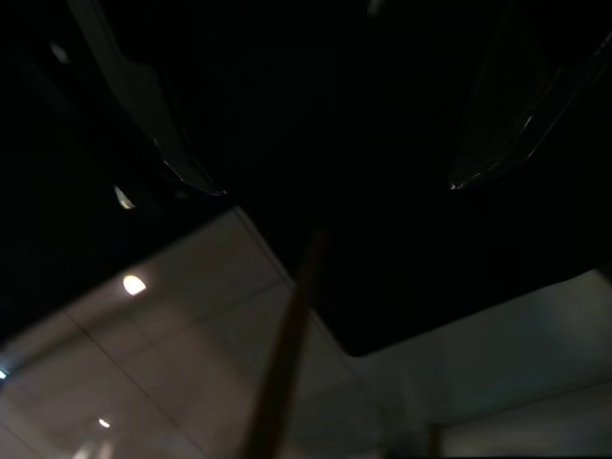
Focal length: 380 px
Query: Estimate the distance between the camera and the table leg near (282, 354). Report lengths in cm. Roughly is fine.
Result: Approximately 57 cm.
Query: Estimate the distance between the camera and the spot at pixel (142, 269). Report lengths in cm. Roughly is fine.
Result: Approximately 92 cm.
Query: Estimate the distance between the camera and the spot at pixel (519, 321). Report lengths in cm. Roughly is fine.
Result: Approximately 88 cm.
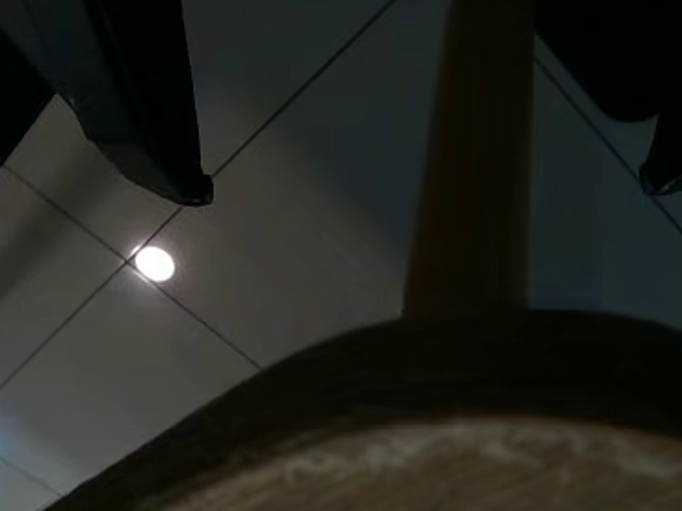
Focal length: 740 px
Query: Estimate the distance between the camera and the spot at pixel (664, 495). Report lengths in cm. Roughly is fine.
Result: Approximately 5 cm.
Query: Estimate the distance between the camera and the spot at pixel (588, 335). Report lengths in cm. Roughly is fine.
Result: Approximately 6 cm.
Query: Estimate the distance between the camera and the spot at pixel (188, 303). Report lengths in cm. Roughly is fine.
Result: Approximately 103 cm.
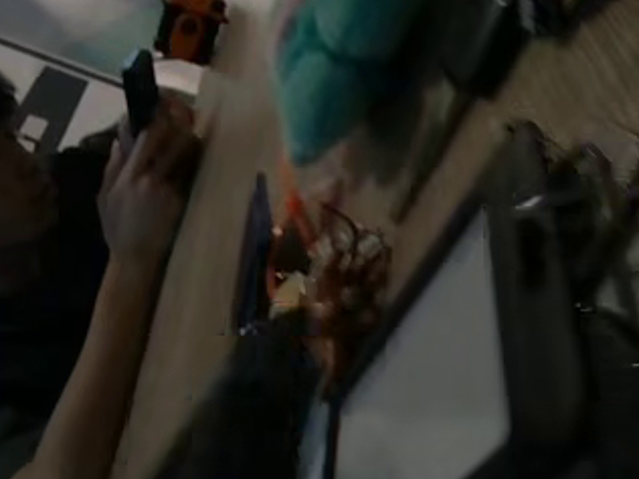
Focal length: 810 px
Query: Estimate the distance between the camera and the spot at pixel (320, 21). Report lengths in cm. Roughly is fine.
Result: Approximately 23 cm.
Query: Estimate the distance between the camera and the spot at pixel (7, 362). Report lengths in cm. Roughly is fine.
Result: Approximately 91 cm.
Query: Estimate the distance between the camera and the spot at pixel (445, 257). Report lengths in cm. Roughly is fine.
Result: Approximately 14 cm.
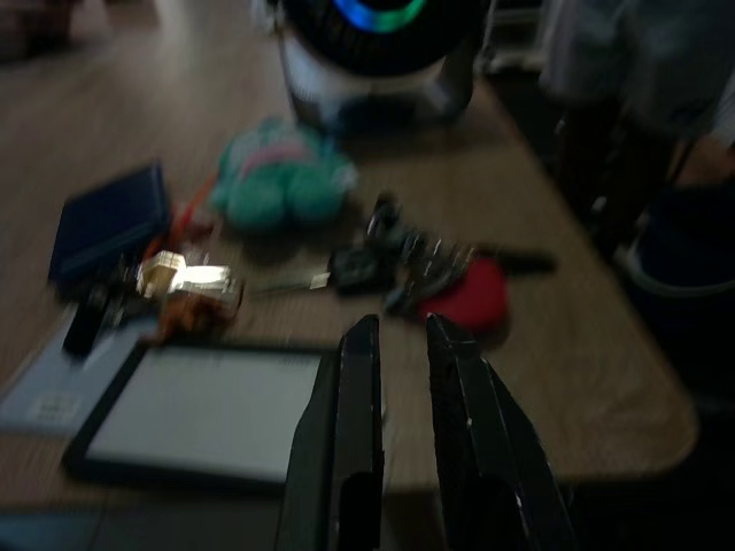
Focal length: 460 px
Query: Estimate the distance between the camera and the red tag near (471, 301). Report lengths in cm. Roughly is fine.
Result: Approximately 22 cm.
Query: Estimate the distance between the camera and the spot at pixel (149, 265). Report lengths in cm. Roughly is fine.
Result: Approximately 24 cm.
Query: Estimate the distance between the camera and the spot at pixel (579, 383). Report lengths in cm. Roughly is fine.
Result: Approximately 19 cm.
